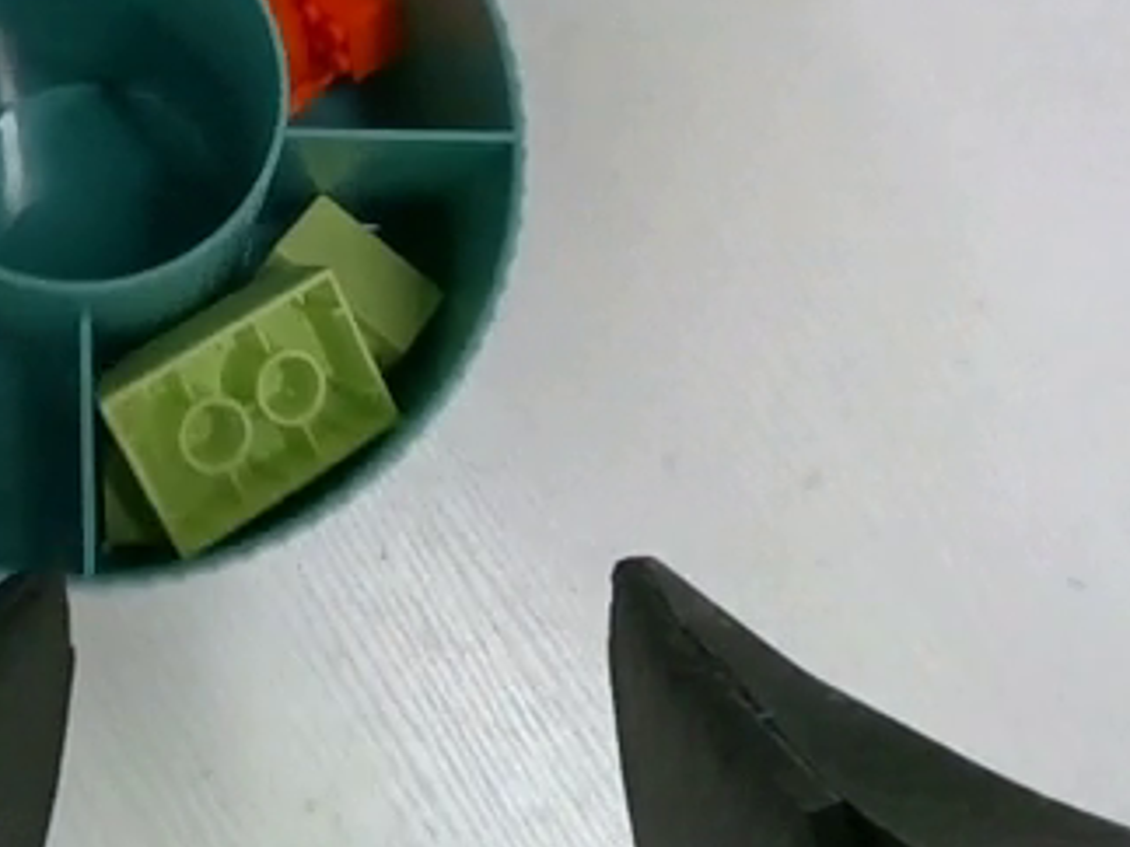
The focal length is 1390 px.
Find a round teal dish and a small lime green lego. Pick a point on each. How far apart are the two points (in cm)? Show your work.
Round teal dish: pixel (5, 222), depth ≈ 28.6 cm
Small lime green lego: pixel (246, 404), depth ≈ 24.0 cm
Offset in the image plane ≈ 6.7 cm
Depth offset = 28.6 - 24.0 = 4.6 cm
Straight-line distance = √(offset in the image plane² + depth offset²) = √(6.7² + 4.6²) = 8.1 cm
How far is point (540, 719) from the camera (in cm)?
32.7
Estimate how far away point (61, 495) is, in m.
0.285
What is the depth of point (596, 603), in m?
0.332
